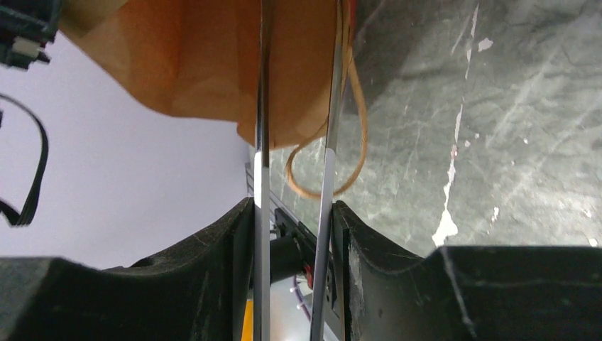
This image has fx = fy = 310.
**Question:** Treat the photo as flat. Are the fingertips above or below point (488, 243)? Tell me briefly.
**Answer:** In the photo, the fingertips are above point (488, 243).

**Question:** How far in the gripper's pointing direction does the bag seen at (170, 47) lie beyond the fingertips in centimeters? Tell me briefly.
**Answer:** Around 15.7 cm to go.

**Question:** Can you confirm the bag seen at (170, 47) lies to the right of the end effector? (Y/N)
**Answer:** N

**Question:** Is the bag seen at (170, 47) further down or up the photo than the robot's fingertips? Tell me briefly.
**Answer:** In the photo, the bag seen at (170, 47) appears further up.

